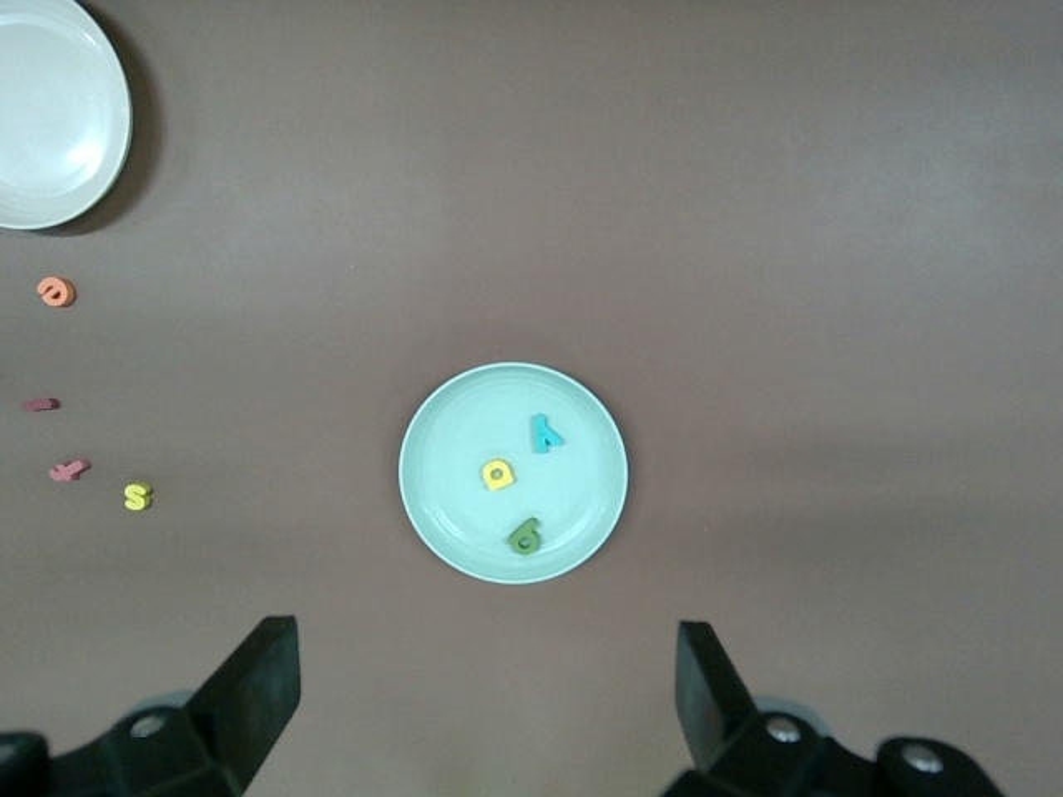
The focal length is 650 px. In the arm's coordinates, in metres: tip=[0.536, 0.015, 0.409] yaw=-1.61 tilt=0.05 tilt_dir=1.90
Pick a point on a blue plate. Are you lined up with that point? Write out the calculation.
Blue plate: at (525, 415)
Spot straight below the gripper: (539, 407)
Offset right in the image: about -0.012 m
Offset up in the image: about -0.007 m
Image right, in the arm's axes = (cos(yaw), sin(yaw)) = (cos(-1.61), sin(-1.61)) = (-0.039, -0.999)
Image up, in the arm's axes = (-sin(yaw), cos(yaw)) = (0.999, -0.039)
Move = offset right * image right + offset up * image up = -0.012 * (-0.039, -0.999) + (-0.007) * (0.999, -0.039) = (-0.007, 0.012) m
New position = tip + move = (0.536, 0.015) + (-0.007, 0.012) = (0.529, 0.027) m
Length of the move = sqrt((-0.007)^2 + 0.012^2) = 0.014 m
Lined up (within 0.02 m)? 0.014 < 0.02, so yes
